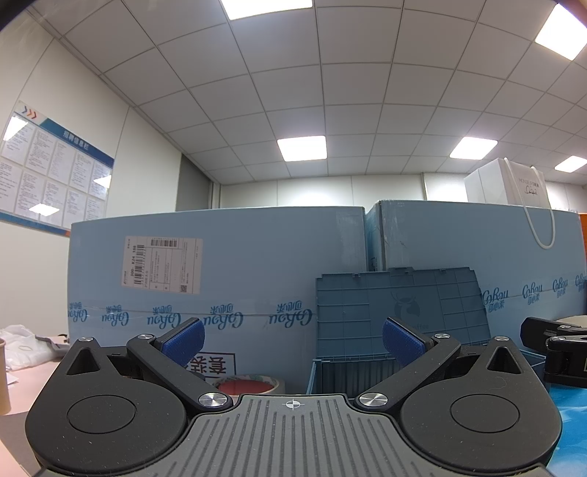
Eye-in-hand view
In this image, the depth of the spot at pixel x=101, y=122 is roughly 1.74 metres.
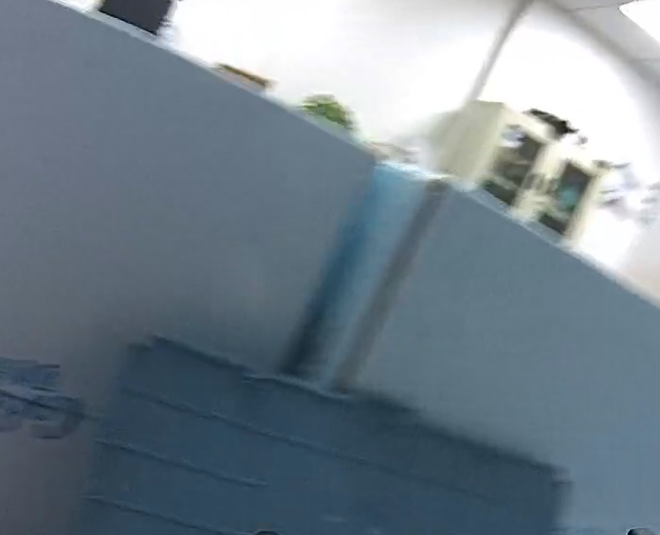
In this image, the depth of the spot at pixel x=61, y=4 is roughly 0.22 metres.
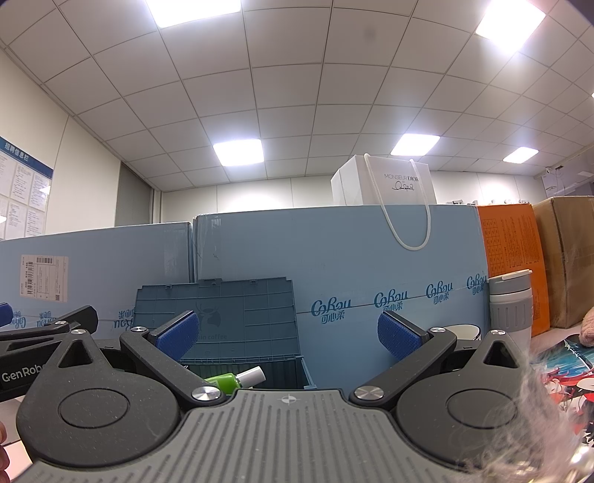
In this image, the depth of the spot at pixel x=110, y=201 is roughly 2.84 metres.
